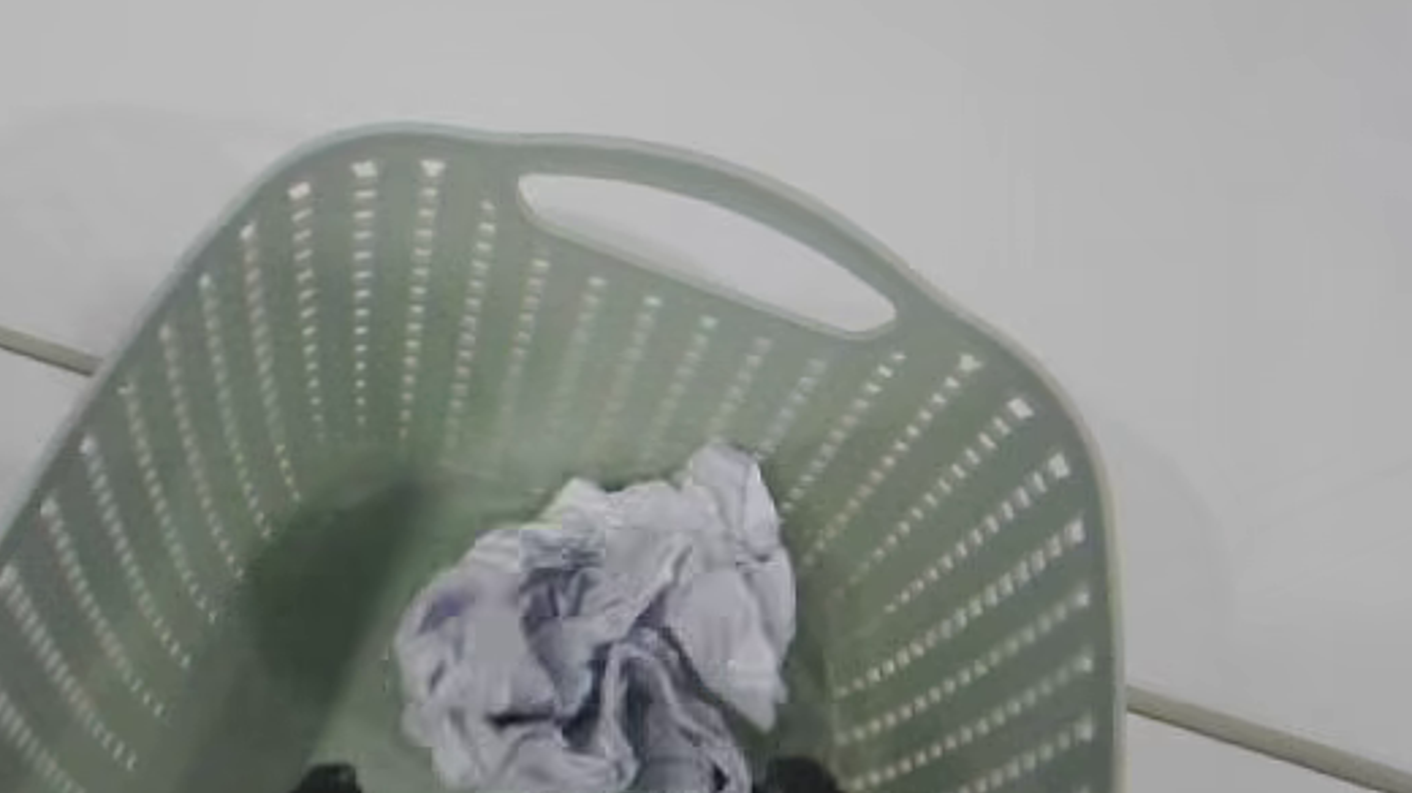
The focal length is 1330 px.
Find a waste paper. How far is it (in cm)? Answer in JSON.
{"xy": [601, 642], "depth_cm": 23.7}
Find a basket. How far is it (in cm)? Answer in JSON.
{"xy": [234, 414], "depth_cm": 23.6}
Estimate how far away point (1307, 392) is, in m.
0.35
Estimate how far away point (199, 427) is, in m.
0.23
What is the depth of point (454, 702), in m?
0.23
